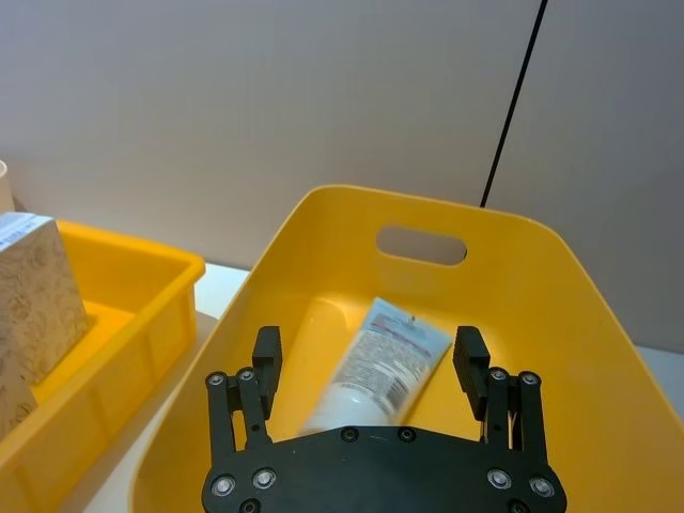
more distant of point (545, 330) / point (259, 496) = point (545, 330)
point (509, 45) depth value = 30.1 cm
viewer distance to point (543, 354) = 30.4 cm
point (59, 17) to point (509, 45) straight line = 35.8 cm
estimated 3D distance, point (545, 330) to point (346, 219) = 18.0 cm
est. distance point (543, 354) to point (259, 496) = 26.0 cm
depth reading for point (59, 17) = 34.2 cm
